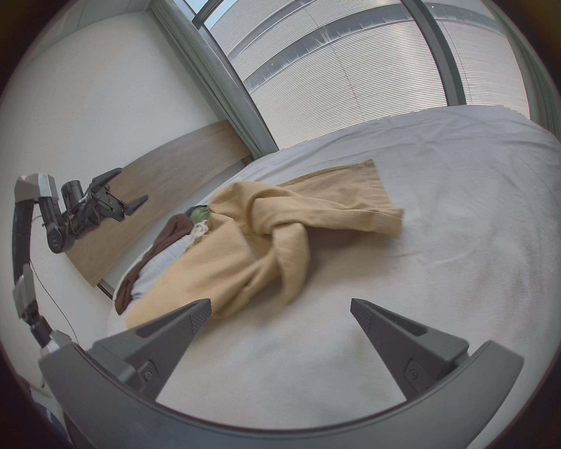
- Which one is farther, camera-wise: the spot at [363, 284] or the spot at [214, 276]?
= spot at [214, 276]
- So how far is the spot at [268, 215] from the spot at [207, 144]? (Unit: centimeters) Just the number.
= 118.9
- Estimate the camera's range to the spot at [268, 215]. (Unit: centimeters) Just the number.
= 15.7
